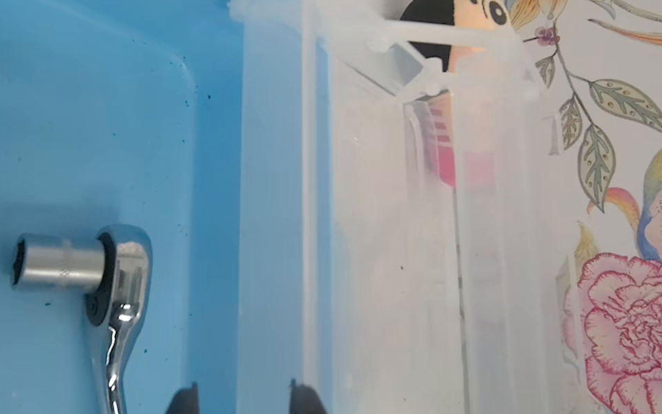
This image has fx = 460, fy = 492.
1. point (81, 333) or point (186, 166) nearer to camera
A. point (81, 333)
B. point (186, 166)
A.
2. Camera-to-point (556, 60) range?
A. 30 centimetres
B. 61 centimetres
B.
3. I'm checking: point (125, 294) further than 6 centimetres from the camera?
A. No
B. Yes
B.
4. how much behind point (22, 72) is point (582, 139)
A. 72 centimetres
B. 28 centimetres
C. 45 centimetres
C.
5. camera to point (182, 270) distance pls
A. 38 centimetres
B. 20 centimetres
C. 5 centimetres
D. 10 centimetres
B.
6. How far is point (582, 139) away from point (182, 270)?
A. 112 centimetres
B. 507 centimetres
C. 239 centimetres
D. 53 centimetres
D.
